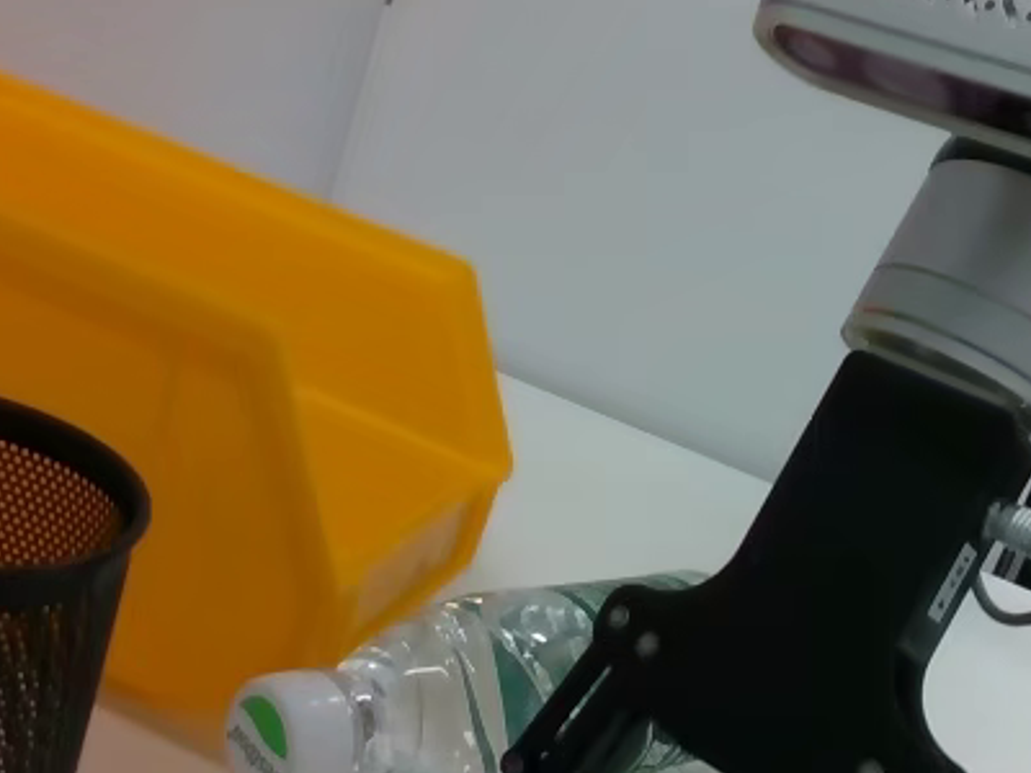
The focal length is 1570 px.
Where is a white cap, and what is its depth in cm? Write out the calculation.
Location: (295, 733)
Opposite edges: (228, 752), (357, 726)
Apparent size = √((357 - 228)² + (752 - 726)²) = 132 px
Physical size ≈ 3.2 cm
Depth = focal length · physical size / apparent size = 1570 · 3.2 / 132 = 38.1 cm
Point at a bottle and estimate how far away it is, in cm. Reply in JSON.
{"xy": [416, 720], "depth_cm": 39.9}
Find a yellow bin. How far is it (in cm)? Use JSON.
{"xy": [277, 356], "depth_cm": 38.4}
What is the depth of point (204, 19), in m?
0.659
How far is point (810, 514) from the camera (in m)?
0.317
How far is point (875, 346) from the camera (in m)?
0.321
